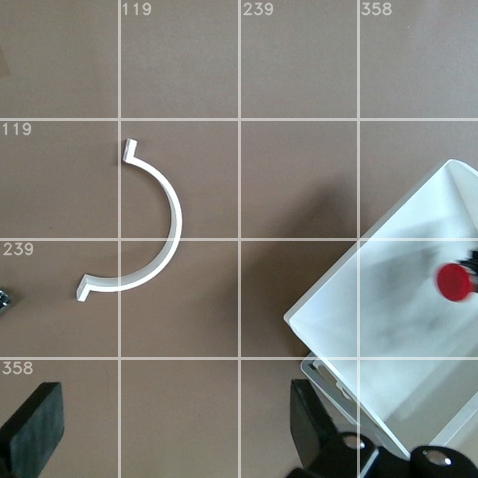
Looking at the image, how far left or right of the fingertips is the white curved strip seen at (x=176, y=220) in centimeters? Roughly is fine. left: 2 cm
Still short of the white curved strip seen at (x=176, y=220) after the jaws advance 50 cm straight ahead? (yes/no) no
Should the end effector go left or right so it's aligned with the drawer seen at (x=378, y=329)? right
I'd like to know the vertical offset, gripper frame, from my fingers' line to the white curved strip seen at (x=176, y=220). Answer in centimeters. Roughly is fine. up: 6 cm
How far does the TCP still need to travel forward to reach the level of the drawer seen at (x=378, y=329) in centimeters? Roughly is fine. approximately 27 cm
